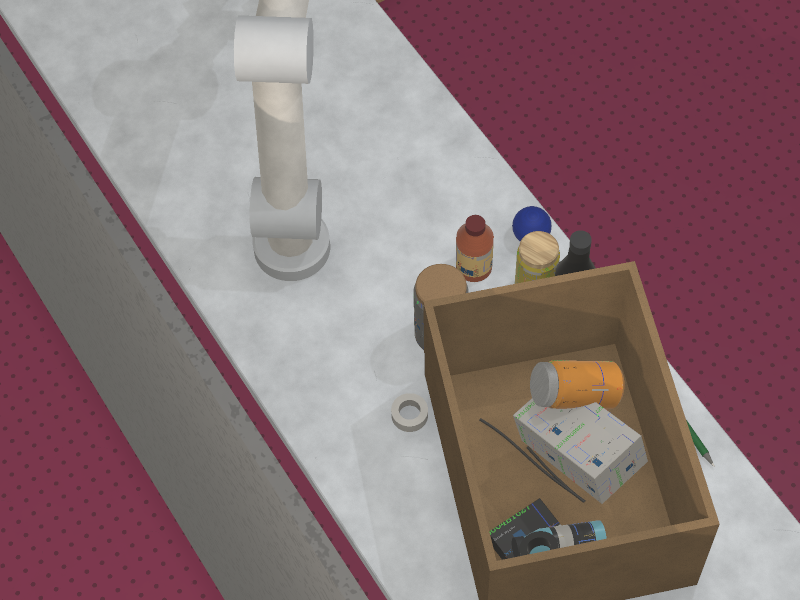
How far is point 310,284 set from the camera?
259.8 cm

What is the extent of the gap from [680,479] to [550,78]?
5.114 feet

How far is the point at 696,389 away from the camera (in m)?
3.277

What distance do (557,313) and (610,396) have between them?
0.158 m

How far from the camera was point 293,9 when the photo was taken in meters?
2.318

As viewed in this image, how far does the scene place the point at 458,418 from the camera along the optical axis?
2236 mm

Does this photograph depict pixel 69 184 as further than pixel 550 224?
No

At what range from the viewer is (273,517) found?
1.938 meters

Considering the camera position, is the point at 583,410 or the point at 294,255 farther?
the point at 294,255

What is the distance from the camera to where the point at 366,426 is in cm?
247.6

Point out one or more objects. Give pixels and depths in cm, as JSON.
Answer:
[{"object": "bottle", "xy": [474, 249], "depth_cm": 251.6}, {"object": "jar", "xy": [536, 257], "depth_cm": 247.0}]

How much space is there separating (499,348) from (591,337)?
0.142 m

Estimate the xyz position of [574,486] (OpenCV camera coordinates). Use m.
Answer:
(0.249, 0.266, 2.419)

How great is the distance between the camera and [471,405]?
248.6 centimetres

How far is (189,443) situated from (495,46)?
5.399ft

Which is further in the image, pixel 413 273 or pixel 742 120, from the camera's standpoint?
pixel 742 120

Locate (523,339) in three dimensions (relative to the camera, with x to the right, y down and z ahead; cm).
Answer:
(17.9, 5.7, 246.0)

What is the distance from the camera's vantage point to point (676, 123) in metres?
3.591
